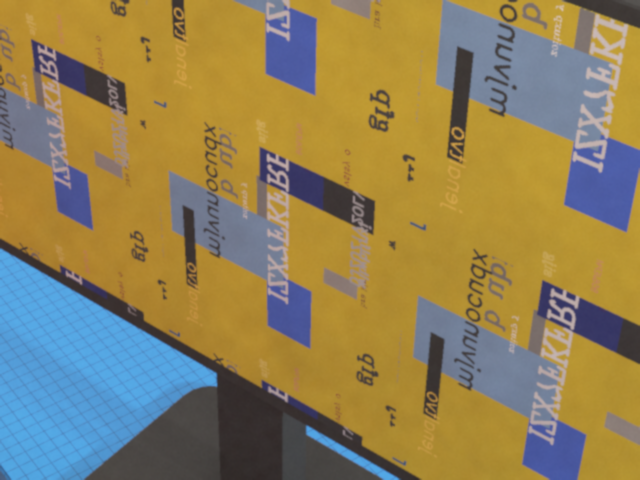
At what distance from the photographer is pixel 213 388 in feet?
3.488

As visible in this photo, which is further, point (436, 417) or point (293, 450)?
point (293, 450)

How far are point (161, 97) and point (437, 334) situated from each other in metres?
0.203

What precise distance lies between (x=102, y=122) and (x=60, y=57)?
1.77 inches

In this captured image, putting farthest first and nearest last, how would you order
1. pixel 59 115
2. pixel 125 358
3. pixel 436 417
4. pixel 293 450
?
pixel 125 358, pixel 293 450, pixel 59 115, pixel 436 417

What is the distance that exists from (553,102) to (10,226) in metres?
0.470

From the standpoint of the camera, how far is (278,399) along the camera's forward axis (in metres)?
0.869

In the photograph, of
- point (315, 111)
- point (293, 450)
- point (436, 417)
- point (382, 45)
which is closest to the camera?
point (382, 45)

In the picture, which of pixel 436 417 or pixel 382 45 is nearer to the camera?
pixel 382 45

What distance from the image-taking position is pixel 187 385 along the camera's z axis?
3.541ft

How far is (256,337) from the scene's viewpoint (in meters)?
0.850

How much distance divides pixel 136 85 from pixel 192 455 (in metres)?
0.322

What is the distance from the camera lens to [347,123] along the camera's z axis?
0.707 m

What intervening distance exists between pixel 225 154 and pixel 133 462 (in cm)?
31.5

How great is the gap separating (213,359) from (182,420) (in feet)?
0.525

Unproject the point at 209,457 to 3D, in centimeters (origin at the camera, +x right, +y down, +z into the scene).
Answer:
(-7.9, 15.5, 101.0)

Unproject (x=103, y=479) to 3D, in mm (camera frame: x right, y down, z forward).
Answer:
(-152, 168, 992)

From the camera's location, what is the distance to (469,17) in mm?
624

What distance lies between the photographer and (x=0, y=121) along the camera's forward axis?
2.973 ft

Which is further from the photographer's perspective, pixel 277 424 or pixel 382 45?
pixel 277 424

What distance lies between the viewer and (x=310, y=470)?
3.287 feet

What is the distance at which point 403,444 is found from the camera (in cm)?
81.2

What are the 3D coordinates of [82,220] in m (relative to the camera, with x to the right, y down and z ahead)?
(-0.152, -0.012, 0.905)
